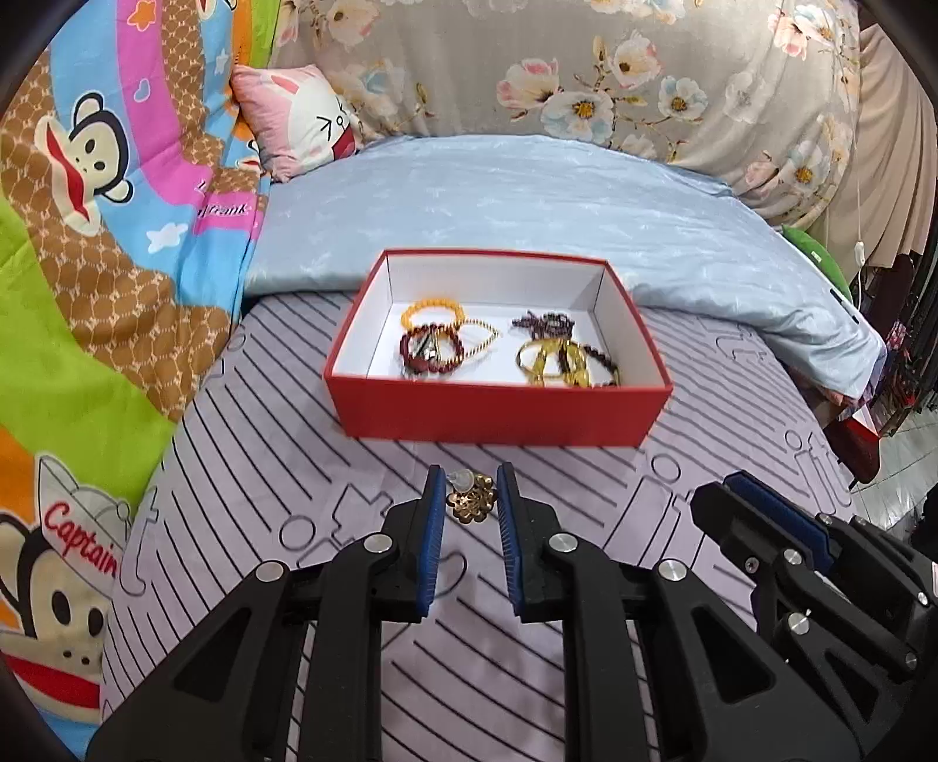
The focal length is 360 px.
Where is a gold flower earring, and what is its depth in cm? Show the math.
Position in the image: (471, 503)
Edge pixels: (471, 470), (471, 523)
Span in pixels = 523 − 470 = 53 px
Actual span ≈ 1.9 cm
Depth = focal length × actual span / span in pixels = 360 × 1.9 / 53 = 12.9 cm
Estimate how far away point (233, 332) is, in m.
0.356
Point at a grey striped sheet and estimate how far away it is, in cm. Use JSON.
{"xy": [264, 469], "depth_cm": 22.9}
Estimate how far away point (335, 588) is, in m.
0.062
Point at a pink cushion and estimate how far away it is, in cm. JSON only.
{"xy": [299, 126], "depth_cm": 62.2}
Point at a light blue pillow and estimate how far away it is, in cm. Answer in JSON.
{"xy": [528, 200], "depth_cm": 54.5}
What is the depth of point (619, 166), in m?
0.798
